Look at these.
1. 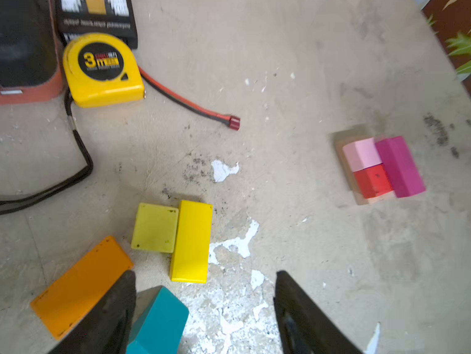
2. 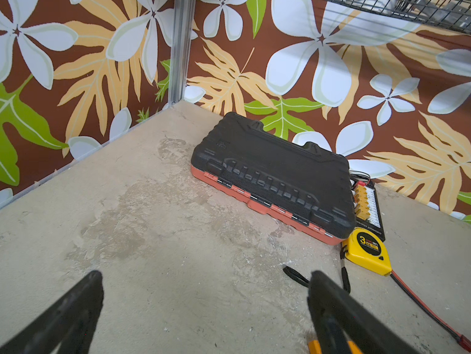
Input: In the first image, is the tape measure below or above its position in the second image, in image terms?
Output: Above.
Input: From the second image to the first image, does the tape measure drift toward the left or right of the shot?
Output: Left.
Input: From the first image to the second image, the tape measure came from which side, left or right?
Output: Left.
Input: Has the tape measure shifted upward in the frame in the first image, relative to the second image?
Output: Yes.
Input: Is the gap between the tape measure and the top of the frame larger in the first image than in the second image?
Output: No.
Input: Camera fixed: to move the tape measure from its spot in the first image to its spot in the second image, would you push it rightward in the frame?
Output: Yes.
